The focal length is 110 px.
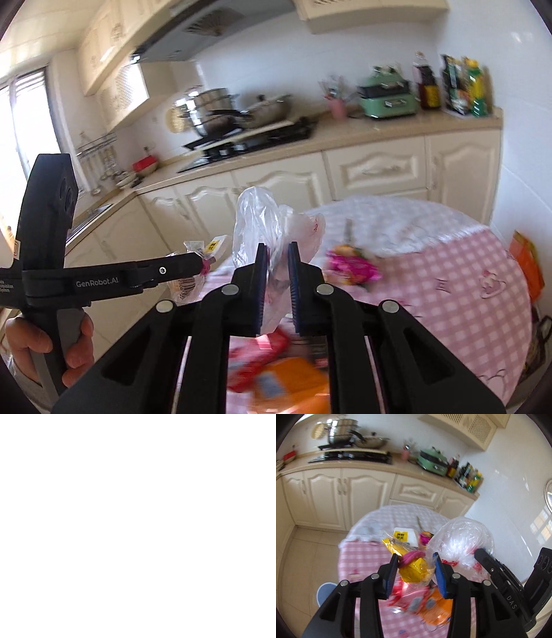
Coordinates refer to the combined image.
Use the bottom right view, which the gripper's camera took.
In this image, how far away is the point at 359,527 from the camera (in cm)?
31.7

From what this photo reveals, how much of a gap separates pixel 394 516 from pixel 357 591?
1.200 feet

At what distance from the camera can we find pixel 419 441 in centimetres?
87.5

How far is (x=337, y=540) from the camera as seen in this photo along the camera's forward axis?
915 millimetres

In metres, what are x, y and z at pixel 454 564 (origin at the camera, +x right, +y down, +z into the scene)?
(0.057, 0.051, 0.141)

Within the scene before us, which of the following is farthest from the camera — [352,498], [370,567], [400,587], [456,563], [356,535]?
[352,498]

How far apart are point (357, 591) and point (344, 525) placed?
1067 millimetres

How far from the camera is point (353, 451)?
0.549 m

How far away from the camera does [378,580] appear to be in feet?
0.244

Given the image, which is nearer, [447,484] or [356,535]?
[356,535]

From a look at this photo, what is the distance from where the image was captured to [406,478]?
0.689 m

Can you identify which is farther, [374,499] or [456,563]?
[374,499]

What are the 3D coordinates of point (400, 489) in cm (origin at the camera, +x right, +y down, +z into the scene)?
(-11.3, -29.6, 75.2)

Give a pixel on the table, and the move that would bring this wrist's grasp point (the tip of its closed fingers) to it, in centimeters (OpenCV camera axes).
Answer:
(365, 557), offset (-13.5, 4.2, 13.3)

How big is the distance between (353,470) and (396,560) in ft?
2.399

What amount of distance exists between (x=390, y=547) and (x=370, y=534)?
8.09 inches

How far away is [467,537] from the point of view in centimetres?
13.8

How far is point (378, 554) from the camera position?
0.285 m
